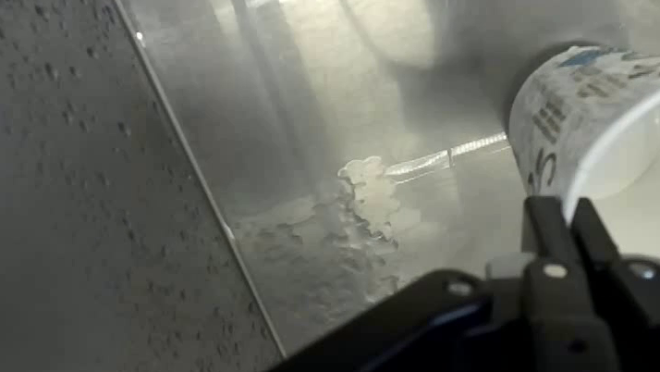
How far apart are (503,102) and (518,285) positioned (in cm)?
14.6

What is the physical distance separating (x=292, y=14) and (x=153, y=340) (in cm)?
12.5

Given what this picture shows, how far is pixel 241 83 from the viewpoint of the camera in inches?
10.66

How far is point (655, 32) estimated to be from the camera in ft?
0.79

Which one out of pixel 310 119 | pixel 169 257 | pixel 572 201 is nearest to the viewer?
pixel 572 201

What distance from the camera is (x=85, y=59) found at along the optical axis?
0.24 metres

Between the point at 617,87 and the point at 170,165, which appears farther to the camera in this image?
the point at 170,165

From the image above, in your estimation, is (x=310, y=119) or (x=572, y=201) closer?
(x=572, y=201)

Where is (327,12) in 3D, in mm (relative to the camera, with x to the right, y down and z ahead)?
(0, -65, 257)

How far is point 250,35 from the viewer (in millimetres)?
264

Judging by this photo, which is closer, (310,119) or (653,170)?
(653,170)

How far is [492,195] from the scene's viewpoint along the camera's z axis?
275 millimetres

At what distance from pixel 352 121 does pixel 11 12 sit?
119mm

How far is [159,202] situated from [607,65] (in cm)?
16.0

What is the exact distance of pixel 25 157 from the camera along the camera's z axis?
0.641ft

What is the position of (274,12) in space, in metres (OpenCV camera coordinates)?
(-0.020, -0.065, 0.259)

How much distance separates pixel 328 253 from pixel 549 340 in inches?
7.89

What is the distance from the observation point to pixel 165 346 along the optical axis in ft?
0.75

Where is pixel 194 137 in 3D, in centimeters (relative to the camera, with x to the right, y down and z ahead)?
(-5.3, -2.0, 28.1)

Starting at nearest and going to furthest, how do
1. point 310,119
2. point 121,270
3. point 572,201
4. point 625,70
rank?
point 572,201 → point 625,70 → point 121,270 → point 310,119

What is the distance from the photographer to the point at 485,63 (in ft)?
0.84

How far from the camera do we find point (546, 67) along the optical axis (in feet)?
0.79

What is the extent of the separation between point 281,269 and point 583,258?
0.18 m
